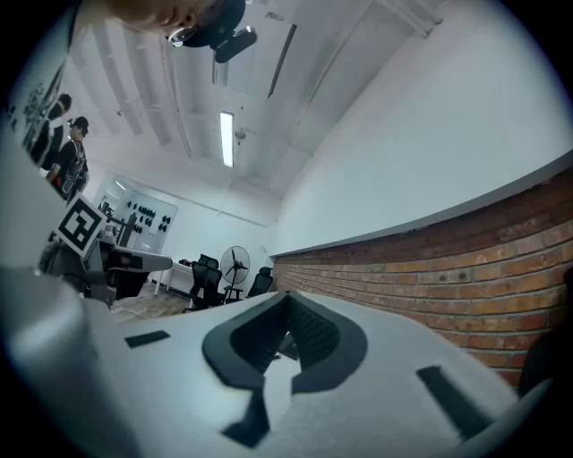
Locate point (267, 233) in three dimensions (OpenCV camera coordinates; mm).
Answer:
(-540, 212, 3377)

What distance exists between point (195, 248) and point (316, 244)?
2.826m

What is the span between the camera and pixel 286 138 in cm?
199.6

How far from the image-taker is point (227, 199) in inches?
128.08

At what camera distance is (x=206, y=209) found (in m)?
3.005

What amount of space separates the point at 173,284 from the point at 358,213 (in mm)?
3641

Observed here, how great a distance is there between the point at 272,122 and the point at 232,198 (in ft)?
6.965

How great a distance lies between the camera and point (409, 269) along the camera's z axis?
0.493m

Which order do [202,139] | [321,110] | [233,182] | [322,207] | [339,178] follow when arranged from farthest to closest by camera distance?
[233,182], [202,139], [321,110], [322,207], [339,178]

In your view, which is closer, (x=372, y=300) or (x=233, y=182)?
(x=372, y=300)

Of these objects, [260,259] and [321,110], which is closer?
[321,110]

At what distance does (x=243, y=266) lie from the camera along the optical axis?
8.811ft

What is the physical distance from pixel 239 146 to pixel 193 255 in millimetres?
2554

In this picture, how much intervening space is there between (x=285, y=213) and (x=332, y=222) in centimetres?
190.0

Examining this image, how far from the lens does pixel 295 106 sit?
1.489 m

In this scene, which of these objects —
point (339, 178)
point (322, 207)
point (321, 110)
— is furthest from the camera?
point (321, 110)

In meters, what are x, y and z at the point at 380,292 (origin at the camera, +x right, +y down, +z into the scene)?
(0.493, 0.356, 0.596)

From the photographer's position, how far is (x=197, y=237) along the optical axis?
2774mm

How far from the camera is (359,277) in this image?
2.548ft

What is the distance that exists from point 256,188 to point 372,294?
11.671 feet

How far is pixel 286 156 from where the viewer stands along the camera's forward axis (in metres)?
2.411

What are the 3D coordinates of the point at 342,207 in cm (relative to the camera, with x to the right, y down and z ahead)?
(41.0, -13.4, 98.4)

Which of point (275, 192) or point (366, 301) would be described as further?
point (275, 192)
